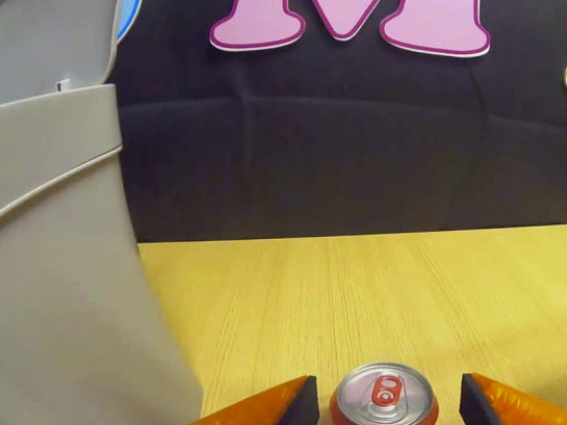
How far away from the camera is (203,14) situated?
34.3 centimetres

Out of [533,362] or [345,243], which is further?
[345,243]

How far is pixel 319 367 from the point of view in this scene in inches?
11.46

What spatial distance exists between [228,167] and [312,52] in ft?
0.670

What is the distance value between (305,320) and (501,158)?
15.42 inches

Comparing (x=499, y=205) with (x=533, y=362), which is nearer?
(x=533, y=362)

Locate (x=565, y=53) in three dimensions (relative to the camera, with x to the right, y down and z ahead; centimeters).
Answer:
(38.1, -29.1, 30.7)

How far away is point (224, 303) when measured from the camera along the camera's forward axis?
1.322 ft

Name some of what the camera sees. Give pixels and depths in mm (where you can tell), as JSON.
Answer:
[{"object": "wooden desktop", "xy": [450, 300], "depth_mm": 356}, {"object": "grey garbage bin", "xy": [24, 290]}, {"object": "pop can", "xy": [384, 419], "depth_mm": 128}]

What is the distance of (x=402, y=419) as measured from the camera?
126 millimetres

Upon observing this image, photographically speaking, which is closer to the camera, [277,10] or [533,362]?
[533,362]

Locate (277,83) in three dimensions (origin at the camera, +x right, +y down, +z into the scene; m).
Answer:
(-0.018, -0.181, 0.391)

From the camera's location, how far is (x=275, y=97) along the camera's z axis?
40.1 cm

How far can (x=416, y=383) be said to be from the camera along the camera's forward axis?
0.467 feet

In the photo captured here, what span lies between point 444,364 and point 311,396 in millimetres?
209

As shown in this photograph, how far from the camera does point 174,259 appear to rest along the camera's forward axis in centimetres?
50.7

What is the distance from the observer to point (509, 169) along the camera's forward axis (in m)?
0.430

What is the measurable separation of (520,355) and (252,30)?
52.3 centimetres
